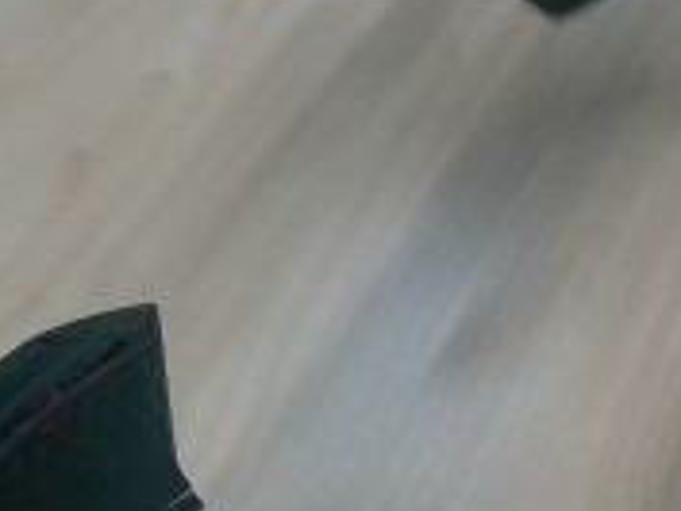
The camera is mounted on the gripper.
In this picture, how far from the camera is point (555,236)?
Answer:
23.8 cm.
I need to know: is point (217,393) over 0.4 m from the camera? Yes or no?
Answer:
No.
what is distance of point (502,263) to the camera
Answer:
23.6 cm.
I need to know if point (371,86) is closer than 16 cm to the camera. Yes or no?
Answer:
No.
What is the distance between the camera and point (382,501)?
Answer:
19.9 cm.
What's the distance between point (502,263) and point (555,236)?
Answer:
1.8 cm.
